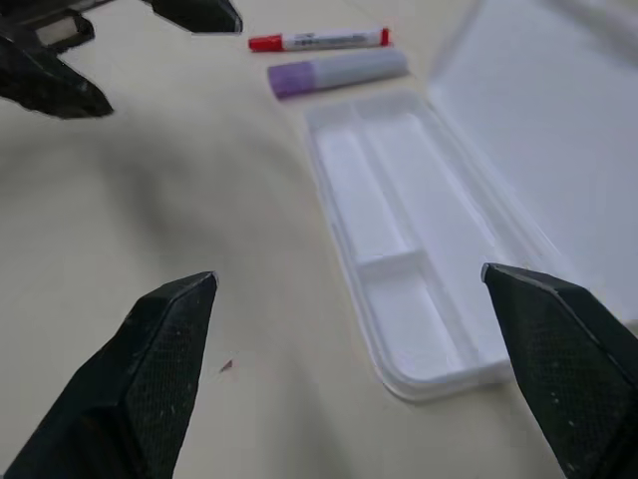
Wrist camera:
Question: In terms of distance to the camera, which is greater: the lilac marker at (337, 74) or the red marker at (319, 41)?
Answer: red marker

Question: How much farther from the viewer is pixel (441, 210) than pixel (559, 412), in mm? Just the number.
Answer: 161

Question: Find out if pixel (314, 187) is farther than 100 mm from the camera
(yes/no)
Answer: yes

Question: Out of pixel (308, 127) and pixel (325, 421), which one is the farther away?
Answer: pixel (308, 127)

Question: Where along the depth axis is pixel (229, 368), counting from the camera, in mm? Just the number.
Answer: 176

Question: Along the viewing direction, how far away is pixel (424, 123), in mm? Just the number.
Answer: 283

